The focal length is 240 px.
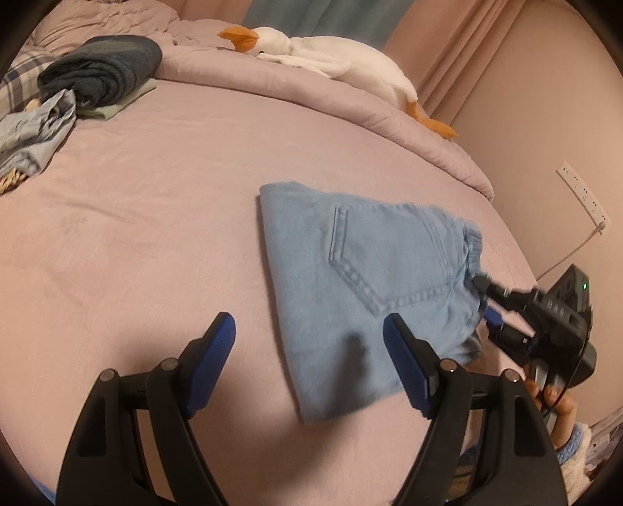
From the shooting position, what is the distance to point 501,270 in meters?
0.39

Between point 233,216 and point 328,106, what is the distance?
0.41 metres

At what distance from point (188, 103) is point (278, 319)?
37.8 cm

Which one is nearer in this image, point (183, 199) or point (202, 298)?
point (202, 298)

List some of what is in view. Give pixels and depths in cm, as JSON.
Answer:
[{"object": "bed", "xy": [147, 202], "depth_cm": 17.0}, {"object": "pants", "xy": [362, 280], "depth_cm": 16.7}]

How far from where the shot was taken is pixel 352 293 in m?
0.16

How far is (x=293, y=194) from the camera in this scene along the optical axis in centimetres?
19.7

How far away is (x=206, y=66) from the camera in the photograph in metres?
0.34

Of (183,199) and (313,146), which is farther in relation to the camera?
(313,146)

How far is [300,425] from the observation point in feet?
0.39

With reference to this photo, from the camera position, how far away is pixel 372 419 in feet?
0.45

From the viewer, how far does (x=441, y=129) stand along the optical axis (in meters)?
0.70

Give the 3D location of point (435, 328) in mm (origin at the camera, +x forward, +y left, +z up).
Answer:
(169, -100, -60)

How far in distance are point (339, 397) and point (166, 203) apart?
20.2cm

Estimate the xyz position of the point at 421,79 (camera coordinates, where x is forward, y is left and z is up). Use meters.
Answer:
(1.046, -0.657, 1.051)

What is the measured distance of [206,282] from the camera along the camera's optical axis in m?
0.15

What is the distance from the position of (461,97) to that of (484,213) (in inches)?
44.15

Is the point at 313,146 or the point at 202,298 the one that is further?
the point at 313,146
